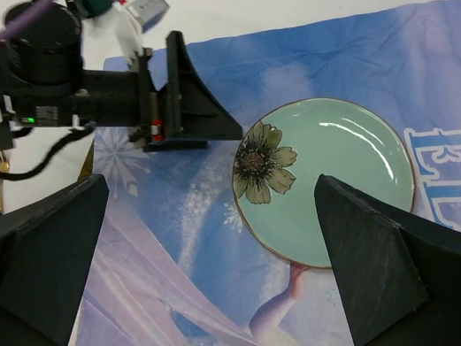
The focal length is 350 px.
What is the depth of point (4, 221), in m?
0.092
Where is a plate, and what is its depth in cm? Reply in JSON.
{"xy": [309, 138], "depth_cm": 42.7}
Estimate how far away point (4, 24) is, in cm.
24.7
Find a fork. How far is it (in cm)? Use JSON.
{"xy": [0, 159], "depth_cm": 51.5}
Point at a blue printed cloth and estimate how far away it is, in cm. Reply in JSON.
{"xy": [180, 275], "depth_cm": 39.5}
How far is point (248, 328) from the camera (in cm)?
35.9
